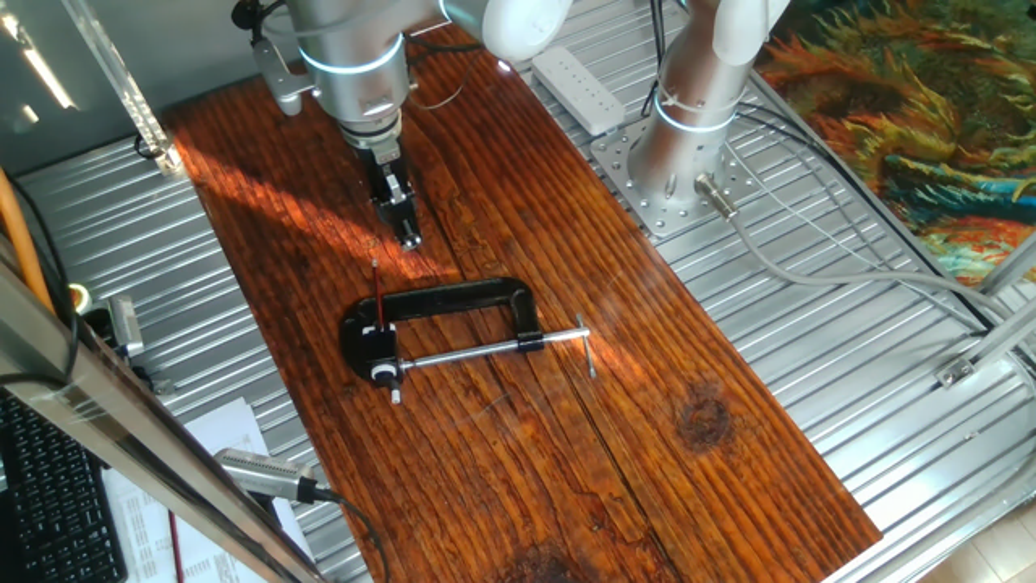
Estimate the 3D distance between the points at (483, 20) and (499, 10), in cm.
2.0
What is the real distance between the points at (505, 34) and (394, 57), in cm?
14.6
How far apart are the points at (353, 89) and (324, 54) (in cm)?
4.8
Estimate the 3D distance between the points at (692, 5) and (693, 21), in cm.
2.4
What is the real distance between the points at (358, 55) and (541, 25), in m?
0.172
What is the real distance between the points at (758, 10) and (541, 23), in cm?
39.0
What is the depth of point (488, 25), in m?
0.648
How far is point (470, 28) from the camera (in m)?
0.672
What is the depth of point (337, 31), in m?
0.664
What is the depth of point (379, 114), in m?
0.765
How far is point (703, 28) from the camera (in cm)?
96.3
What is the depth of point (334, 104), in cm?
75.1
